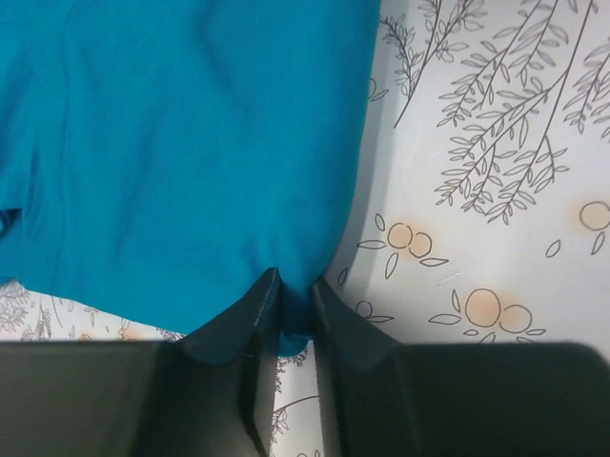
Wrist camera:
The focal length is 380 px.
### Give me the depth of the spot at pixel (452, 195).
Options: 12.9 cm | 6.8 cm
12.9 cm

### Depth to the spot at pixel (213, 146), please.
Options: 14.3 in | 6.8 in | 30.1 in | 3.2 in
6.8 in

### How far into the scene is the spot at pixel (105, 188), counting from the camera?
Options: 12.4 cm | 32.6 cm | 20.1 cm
20.1 cm

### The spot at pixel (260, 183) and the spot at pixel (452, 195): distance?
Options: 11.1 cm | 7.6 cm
7.6 cm

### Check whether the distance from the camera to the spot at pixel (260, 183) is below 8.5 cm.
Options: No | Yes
No

